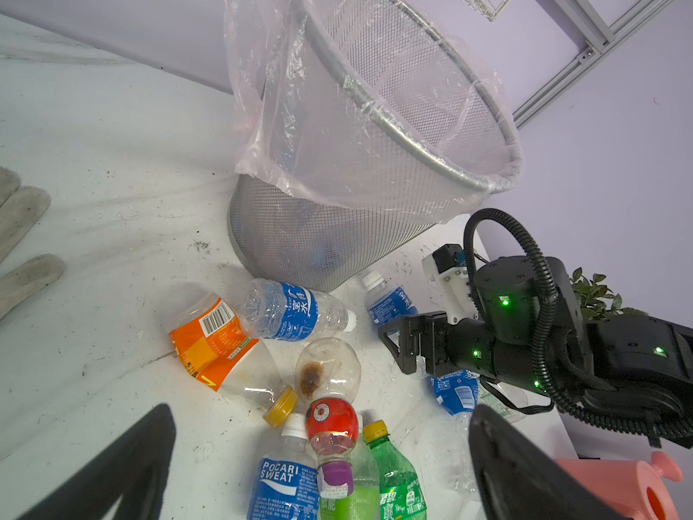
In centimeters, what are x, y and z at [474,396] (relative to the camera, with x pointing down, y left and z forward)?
(18.5, -18.4, 44.3)

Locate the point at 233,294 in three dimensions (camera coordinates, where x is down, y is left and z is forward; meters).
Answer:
(0.041, 0.148, 0.368)

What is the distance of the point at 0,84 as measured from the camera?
12.37 inches

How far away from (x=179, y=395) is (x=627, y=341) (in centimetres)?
40.5

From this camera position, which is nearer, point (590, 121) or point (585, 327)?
point (585, 327)

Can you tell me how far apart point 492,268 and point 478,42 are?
20.82 inches

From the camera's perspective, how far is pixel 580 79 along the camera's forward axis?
707 millimetres

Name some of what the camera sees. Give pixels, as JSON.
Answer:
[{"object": "grey mesh bin", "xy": [299, 234]}]

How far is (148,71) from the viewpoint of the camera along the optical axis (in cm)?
44.2

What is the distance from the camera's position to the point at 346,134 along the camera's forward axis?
0.634 feet

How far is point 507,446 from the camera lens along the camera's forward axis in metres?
0.081

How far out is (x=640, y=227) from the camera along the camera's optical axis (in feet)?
2.040

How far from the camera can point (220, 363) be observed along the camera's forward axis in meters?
0.293

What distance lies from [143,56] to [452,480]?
790 millimetres

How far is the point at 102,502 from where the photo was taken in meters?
0.061

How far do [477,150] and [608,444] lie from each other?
2.200 feet

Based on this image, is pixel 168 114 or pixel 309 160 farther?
pixel 168 114

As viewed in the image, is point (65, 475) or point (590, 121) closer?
point (65, 475)
